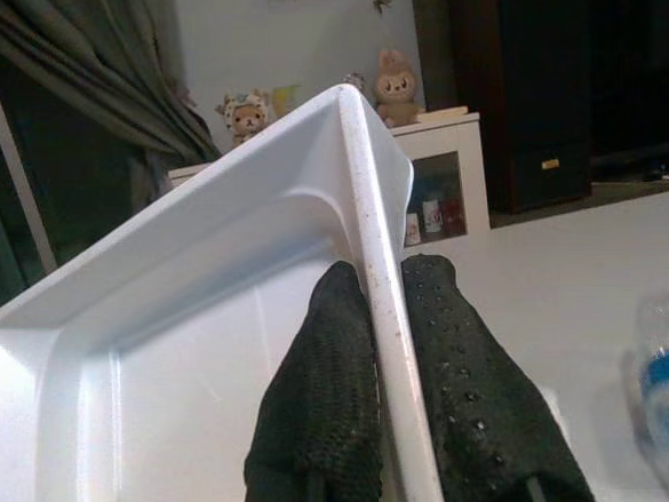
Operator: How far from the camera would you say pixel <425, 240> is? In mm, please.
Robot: ~1201 mm.
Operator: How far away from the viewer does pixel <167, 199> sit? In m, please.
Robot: ~0.129 m.
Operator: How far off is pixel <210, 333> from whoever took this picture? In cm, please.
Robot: ~15.5 cm.
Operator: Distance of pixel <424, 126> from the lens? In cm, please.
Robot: ~106.4 cm.
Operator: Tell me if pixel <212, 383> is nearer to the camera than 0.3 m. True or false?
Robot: True.
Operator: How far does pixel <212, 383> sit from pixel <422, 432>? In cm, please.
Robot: ~10.3 cm.
